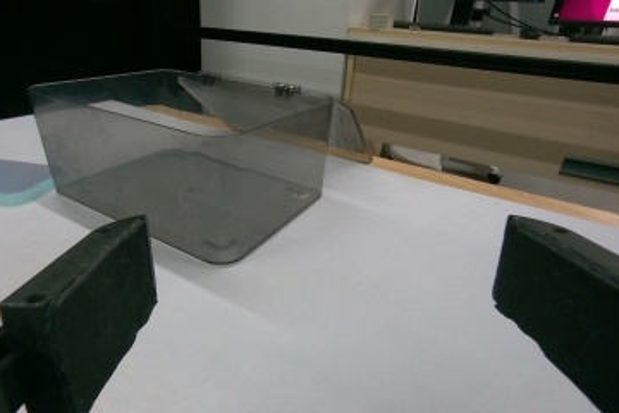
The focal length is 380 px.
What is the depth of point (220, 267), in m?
0.272
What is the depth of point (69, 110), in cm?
29.0
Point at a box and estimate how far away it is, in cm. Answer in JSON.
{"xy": [188, 148], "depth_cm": 23.9}
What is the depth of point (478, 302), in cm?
25.4
